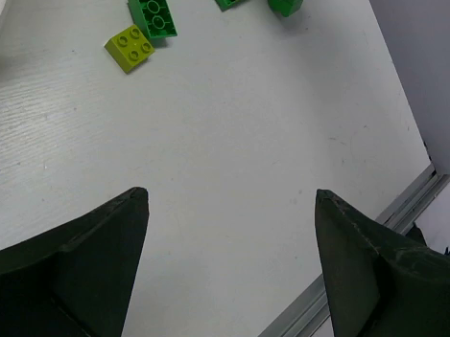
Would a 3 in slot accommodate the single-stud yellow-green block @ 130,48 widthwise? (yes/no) Yes
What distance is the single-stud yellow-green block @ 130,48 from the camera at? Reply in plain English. In this image, the depth of the single-stud yellow-green block @ 130,48 is roughly 13.9 in.
